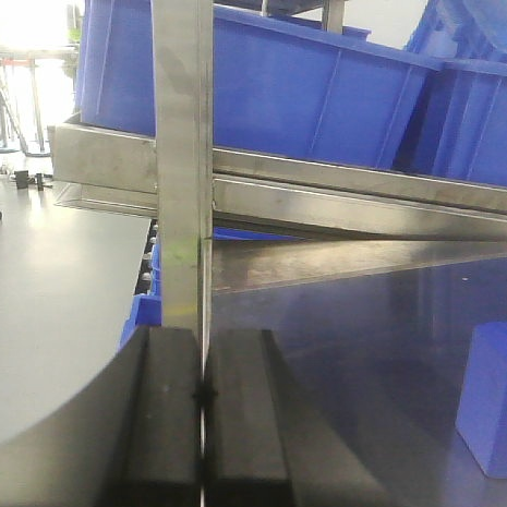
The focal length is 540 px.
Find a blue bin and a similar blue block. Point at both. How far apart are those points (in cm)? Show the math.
Blue bin: pixel (485, 131), depth ≈ 66.6 cm
Similar blue block: pixel (502, 424), depth ≈ 27.2 cm
Gap across the image ≈ 30.4 cm
Depth gap = 66.6 − 27.2 = 39.4 cm
Distance = √(gap across the image² + depth gap²) = √(30.4² + 39.4²) = 49.8 cm
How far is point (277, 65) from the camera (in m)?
0.676
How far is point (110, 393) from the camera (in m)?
0.088
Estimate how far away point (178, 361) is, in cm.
10.3
